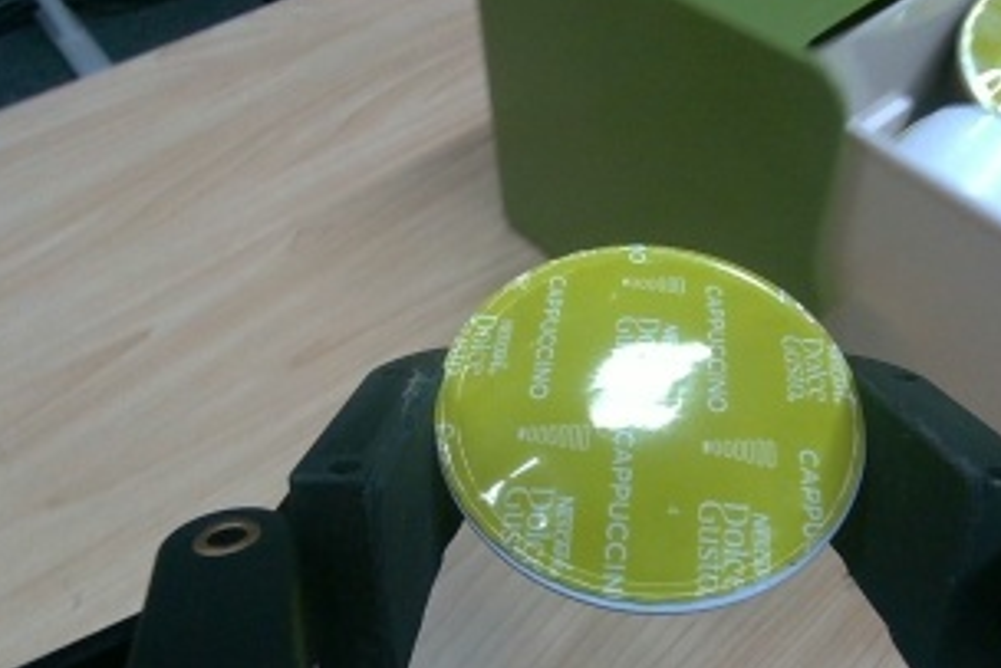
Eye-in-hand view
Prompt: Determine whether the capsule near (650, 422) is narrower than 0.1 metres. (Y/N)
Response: Y

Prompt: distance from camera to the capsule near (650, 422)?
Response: 9.2 centimetres

